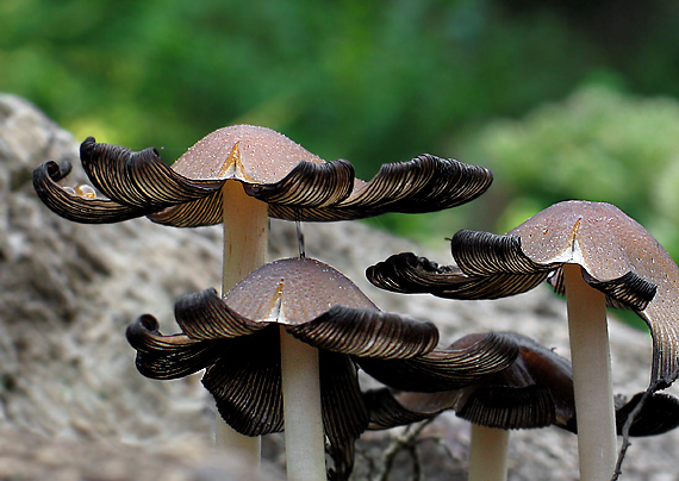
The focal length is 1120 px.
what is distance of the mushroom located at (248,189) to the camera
It's about 12.6 centimeters away.
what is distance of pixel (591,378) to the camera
It's about 13.1 centimeters away.
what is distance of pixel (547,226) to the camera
It's about 12.8 centimeters away.
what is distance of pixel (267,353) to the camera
It's about 13.8 centimeters away.
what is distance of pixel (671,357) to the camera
It's about 12.1 centimeters away.
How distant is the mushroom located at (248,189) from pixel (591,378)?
About 4.6 centimeters apart.
